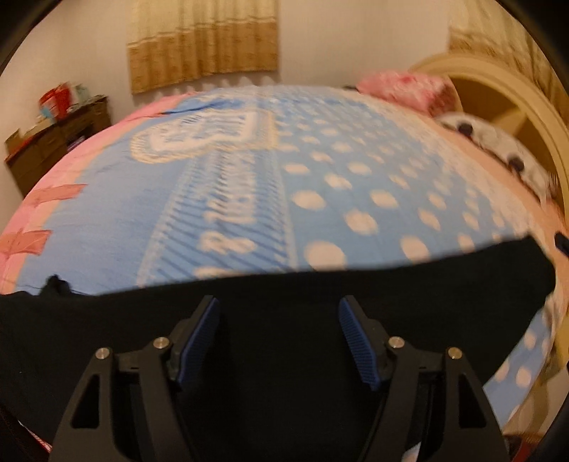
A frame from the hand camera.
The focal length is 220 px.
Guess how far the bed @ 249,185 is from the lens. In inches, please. I'd say 9.7 in.
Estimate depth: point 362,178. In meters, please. 0.262 m.
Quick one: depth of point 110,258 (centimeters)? I'd estimate 16.8 cm.
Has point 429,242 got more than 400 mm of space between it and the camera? no
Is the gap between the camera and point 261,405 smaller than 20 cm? yes
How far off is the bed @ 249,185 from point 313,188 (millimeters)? About 74 mm apart.
